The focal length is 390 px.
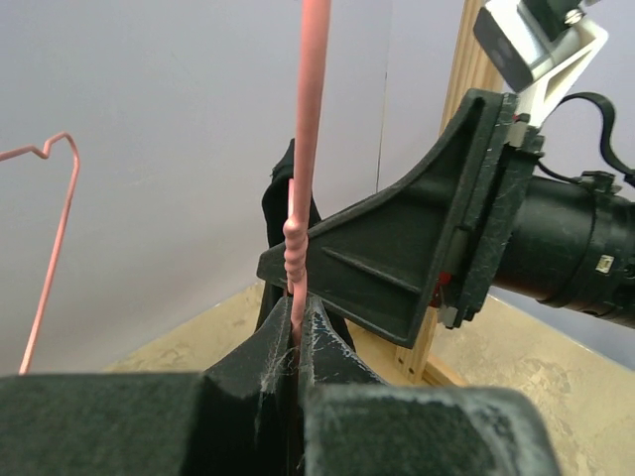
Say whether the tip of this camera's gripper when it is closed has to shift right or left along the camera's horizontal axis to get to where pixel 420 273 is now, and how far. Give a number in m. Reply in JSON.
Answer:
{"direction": "right", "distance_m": 0.048}

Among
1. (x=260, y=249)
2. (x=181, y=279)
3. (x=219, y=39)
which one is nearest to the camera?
(x=219, y=39)

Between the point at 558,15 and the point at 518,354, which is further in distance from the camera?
the point at 518,354

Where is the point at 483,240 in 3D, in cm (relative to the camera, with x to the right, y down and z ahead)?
(6.5, 0.0, 15.4)

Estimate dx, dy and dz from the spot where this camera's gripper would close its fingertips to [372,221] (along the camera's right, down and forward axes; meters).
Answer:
(0.029, -0.033, 0.015)

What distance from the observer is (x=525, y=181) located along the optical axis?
5.76 inches

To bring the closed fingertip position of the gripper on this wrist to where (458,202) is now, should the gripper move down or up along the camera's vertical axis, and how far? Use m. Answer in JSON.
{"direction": "up", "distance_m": 0.039}

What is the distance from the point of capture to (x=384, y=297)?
167mm

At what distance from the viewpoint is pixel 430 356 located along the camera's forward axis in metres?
0.587

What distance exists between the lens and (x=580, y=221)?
159 mm

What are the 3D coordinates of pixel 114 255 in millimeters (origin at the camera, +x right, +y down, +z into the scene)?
(-309, 21, 569)

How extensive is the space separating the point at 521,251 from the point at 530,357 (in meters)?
0.580

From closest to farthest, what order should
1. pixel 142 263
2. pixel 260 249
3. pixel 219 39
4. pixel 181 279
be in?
pixel 219 39 → pixel 142 263 → pixel 181 279 → pixel 260 249

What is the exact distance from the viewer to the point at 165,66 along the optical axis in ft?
1.654

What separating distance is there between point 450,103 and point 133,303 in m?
0.552

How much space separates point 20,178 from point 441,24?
2.246ft

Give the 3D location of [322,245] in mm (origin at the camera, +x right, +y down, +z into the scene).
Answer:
(0, 2, 173)

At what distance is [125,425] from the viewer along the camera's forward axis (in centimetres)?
3.0

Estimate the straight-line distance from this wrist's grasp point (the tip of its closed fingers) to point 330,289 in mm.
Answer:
30

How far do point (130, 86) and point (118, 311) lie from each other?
34.3 centimetres

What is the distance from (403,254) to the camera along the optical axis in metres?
0.161

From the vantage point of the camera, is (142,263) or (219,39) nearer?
(219,39)

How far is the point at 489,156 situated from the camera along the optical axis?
0.447 ft

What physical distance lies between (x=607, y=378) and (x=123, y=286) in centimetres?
78.0

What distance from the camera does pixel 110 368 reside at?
0.626 meters

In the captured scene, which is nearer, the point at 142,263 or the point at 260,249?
the point at 142,263

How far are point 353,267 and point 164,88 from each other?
46.6cm
